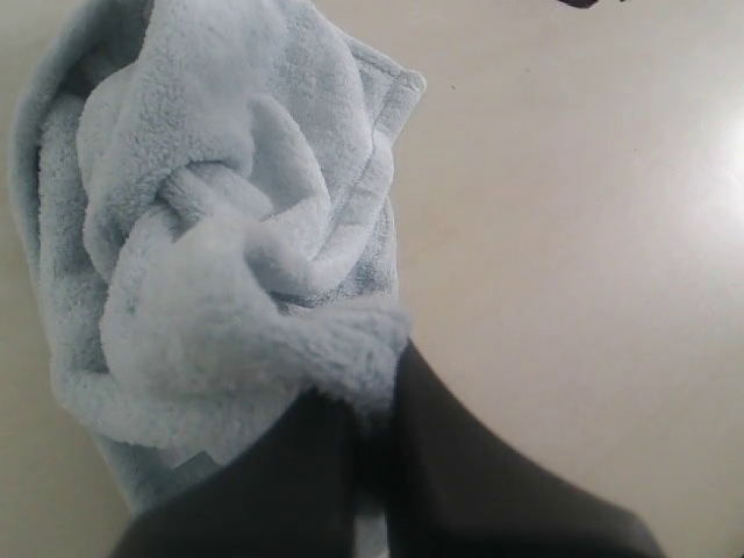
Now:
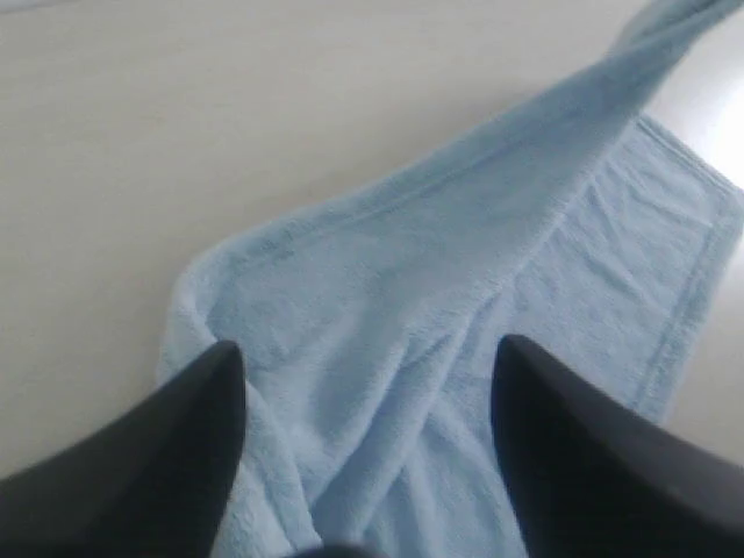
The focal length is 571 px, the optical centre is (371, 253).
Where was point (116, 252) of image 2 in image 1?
out of view
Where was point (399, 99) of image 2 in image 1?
out of view
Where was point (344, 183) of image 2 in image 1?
out of view
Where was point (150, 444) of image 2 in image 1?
on the gripper
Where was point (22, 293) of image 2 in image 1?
out of view
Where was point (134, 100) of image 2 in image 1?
out of view
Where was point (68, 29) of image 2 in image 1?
out of view
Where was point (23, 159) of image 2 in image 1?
out of view
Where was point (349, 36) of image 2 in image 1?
out of view
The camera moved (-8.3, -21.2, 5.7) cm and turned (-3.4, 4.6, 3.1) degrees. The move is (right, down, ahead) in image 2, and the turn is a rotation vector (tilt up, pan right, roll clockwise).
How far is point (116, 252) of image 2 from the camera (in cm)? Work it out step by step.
Match in image 1: out of view, so can't triangulate
Estimated depth: about 32.4 cm
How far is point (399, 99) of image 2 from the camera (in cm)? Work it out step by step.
Match in image 1: out of view, so can't triangulate
Estimated depth: about 43.0 cm
